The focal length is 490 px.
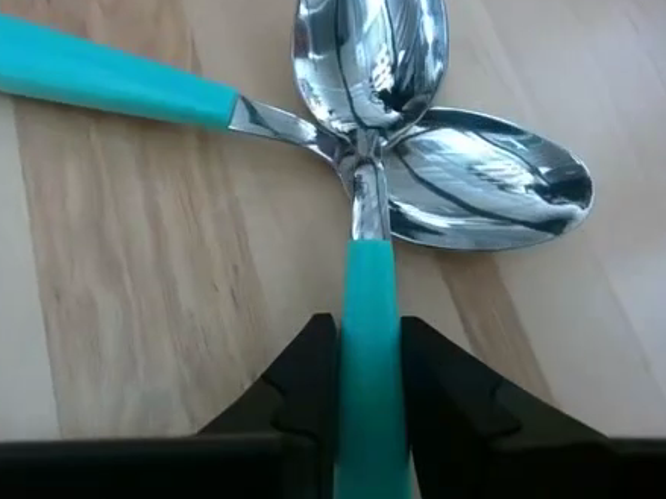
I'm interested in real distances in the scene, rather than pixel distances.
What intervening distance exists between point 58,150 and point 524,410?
0.305ft

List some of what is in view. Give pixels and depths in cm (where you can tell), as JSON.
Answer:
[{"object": "teal-handled spoon", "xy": [366, 304], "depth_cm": 8.6}, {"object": "silver bowl", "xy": [486, 200]}]

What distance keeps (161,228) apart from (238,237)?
15 mm

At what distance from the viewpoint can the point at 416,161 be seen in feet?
0.327

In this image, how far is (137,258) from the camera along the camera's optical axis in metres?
0.091

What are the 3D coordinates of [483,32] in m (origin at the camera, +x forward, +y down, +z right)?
(0.117, -0.051, 0.035)

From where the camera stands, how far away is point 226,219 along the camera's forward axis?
9.4 cm

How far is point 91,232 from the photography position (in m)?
0.091

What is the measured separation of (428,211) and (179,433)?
0.062 metres

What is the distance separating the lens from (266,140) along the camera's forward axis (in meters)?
0.100

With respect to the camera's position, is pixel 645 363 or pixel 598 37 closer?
pixel 645 363

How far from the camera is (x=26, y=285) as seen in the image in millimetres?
87

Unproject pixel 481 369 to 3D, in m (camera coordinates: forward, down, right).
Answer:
(0.078, 0.019, 0.023)

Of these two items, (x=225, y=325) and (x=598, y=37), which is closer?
(x=225, y=325)

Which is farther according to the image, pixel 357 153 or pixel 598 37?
pixel 598 37

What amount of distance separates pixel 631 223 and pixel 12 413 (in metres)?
0.127

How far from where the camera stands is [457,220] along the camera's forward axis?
0.319 ft

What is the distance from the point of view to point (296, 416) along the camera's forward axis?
0.063 m
